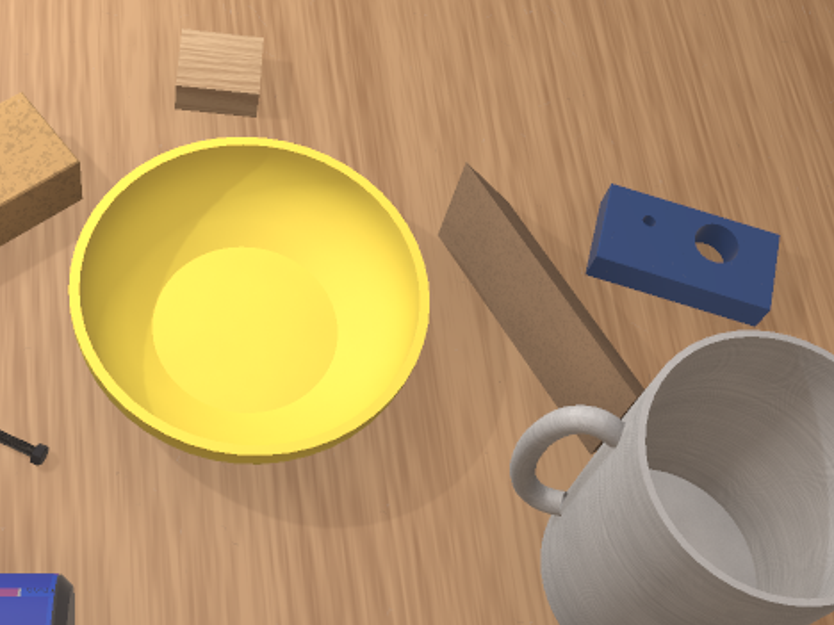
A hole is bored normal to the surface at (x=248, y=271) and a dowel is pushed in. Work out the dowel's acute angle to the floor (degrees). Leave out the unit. 90
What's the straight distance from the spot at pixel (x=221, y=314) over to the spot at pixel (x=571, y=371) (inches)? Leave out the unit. 6
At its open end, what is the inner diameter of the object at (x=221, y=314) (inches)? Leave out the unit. 5
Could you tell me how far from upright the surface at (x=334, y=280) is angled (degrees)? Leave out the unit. 64
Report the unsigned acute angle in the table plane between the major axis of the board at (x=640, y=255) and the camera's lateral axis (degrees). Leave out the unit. 14
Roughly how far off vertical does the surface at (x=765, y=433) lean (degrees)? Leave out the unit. 1
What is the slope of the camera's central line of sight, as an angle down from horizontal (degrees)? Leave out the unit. 61
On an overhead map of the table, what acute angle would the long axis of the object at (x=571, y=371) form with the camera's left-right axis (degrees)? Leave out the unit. 57
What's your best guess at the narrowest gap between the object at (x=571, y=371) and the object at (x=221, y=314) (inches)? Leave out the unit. 1
